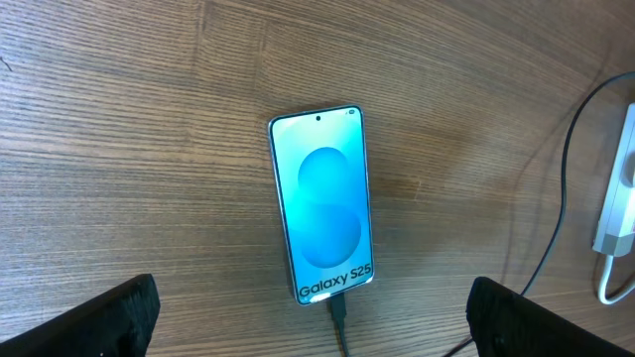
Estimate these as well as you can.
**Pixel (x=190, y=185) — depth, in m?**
Approx. 0.201m

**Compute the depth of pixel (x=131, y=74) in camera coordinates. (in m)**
Approx. 0.175m

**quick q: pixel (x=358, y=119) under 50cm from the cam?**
Yes

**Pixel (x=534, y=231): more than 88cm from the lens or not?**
No

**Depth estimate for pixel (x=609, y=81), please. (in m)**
Approx. 0.373m

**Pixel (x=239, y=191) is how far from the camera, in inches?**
Approx. 8.4in

